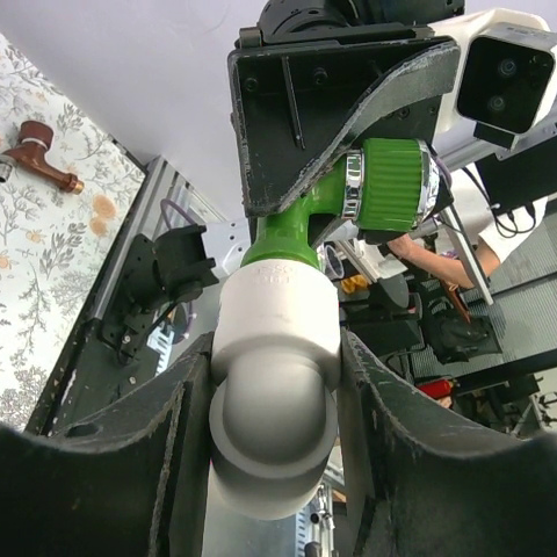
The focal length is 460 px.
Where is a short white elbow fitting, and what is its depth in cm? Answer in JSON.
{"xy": [275, 366], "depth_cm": 11.4}
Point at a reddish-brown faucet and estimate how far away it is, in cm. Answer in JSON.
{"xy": [36, 136], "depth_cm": 57.2}
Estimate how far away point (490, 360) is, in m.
4.111
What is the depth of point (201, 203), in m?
0.902
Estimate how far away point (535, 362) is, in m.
3.936
